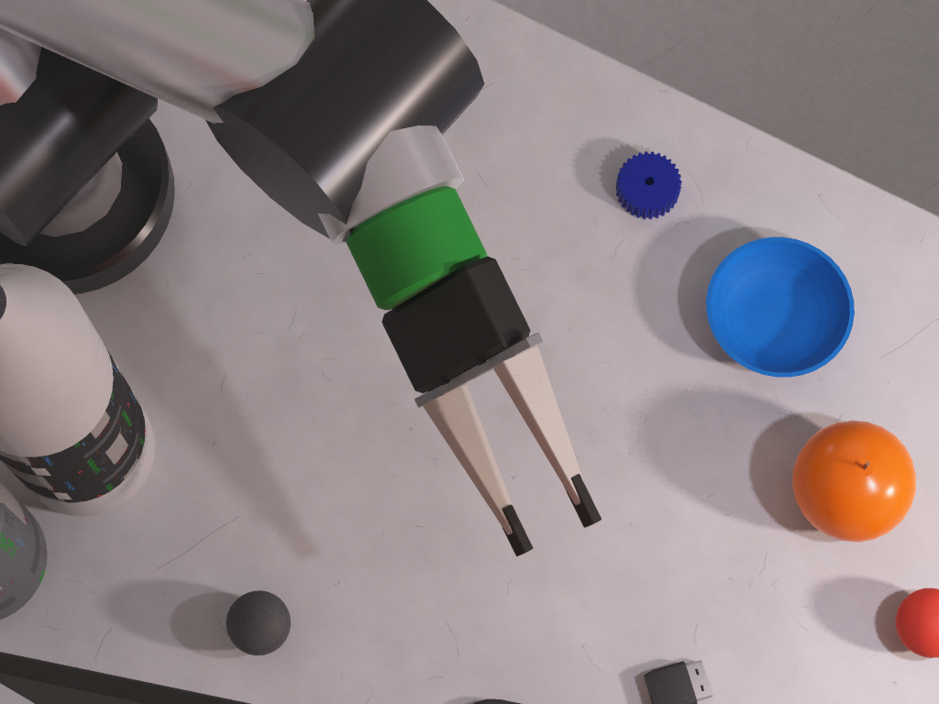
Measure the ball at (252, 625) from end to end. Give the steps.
Real span ≈ 3.9 cm
Edge pixels: (229, 637), (287, 608)
Span in pixels = √((287 − 229)² + (637 − 608)²) = 65 px
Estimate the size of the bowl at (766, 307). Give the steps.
Real span ≈ 9.5 cm
Edge pixels: (706, 307), (854, 307)
Span in pixels = 854 − 706 = 148 px
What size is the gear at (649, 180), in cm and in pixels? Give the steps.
Real span ≈ 4.5 cm
Edge pixels: (639, 217), (657, 153)
Span in pixels = √((657 − 639)² + (217 − 153)²) = 66 px
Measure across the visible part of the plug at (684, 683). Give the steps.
Real span ≈ 3.7 cm
Edge pixels: (649, 693), (707, 677)
Span in pixels = √((707 − 649)² + (693 − 677)²) = 60 px
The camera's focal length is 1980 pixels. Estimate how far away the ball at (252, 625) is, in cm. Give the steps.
Distance from the camera = focal length × real span / span in pixels = 1980 × 3.9 / 65 = 118.8 cm
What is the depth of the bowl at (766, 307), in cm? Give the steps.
Distance from the camera = focal length × real span / span in pixels = 1980 × 9.5 / 148 = 127.1 cm
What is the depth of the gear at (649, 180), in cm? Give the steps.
Distance from the camera = focal length × real span / span in pixels = 1980 × 4.5 / 66 = 135.0 cm
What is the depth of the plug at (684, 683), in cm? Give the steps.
Distance from the camera = focal length × real span / span in pixels = 1980 × 3.7 / 60 = 122.1 cm
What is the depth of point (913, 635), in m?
1.205
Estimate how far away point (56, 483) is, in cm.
117.7
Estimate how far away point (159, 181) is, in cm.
129.4
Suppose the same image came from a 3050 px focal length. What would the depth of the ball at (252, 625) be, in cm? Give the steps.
Distance from the camera = focal length × real span / span in pixels = 3050 × 3.9 / 65 = 183.0 cm
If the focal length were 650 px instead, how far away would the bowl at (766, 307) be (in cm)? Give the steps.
Distance from the camera = focal length × real span / span in pixels = 650 × 9.5 / 148 = 41.7 cm
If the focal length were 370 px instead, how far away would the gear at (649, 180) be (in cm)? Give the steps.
Distance from the camera = focal length × real span / span in pixels = 370 × 4.5 / 66 = 25.2 cm
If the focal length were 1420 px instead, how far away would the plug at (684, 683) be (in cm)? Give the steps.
Distance from the camera = focal length × real span / span in pixels = 1420 × 3.7 / 60 = 87.6 cm
